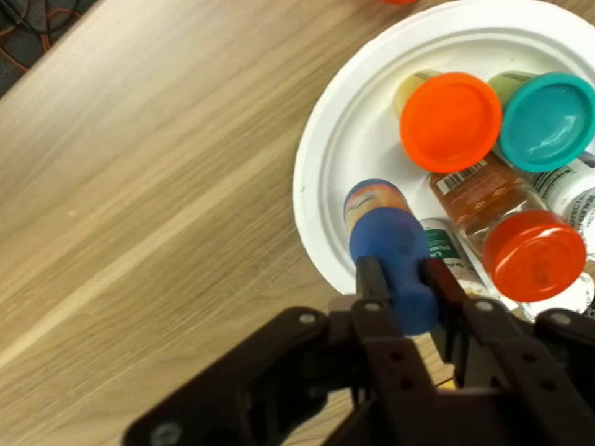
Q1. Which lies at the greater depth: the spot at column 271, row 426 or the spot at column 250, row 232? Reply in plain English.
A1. Measured from the camera, the farther of the spot at column 271, row 426 and the spot at column 250, row 232 is the spot at column 250, row 232.

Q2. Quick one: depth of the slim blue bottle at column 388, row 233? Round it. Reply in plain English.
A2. The slim blue bottle at column 388, row 233 is at a depth of 17cm.

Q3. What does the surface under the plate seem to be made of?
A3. It seems to be made of wood or a wood-look laminate.

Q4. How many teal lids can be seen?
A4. There is one teal lid.

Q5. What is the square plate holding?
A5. The plate is round; it holds several small containers.

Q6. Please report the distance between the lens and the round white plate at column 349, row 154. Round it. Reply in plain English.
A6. The camera is separated from the round white plate at column 349, row 154 by 29cm.

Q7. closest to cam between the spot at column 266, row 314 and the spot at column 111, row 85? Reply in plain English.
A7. Of the spot at column 266, row 314 and the spot at column 111, row 85, the shallower in depth is the spot at column 111, row 85.

